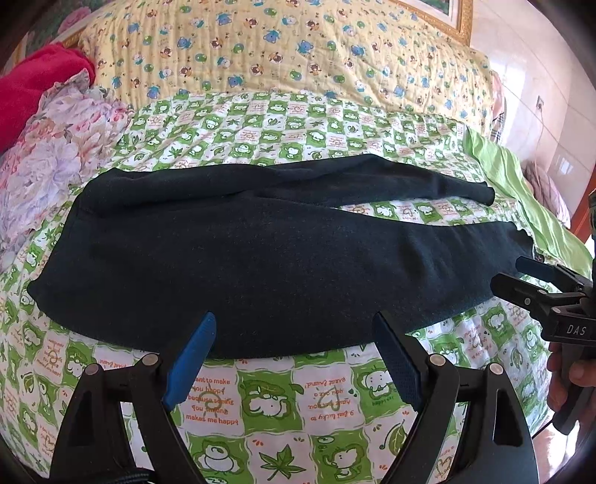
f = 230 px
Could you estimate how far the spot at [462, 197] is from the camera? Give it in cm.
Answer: That's 32.7 cm.
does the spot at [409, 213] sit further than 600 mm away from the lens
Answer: Nope
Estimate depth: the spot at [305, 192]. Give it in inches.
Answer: The camera is 10.3 in from the spot at [305, 192].
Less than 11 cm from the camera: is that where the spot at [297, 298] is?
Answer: Nope
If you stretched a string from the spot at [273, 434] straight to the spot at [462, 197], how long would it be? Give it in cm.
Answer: Around 43.8 cm, point to point.
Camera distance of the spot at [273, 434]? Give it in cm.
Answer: Somewhere near 10.9 cm.
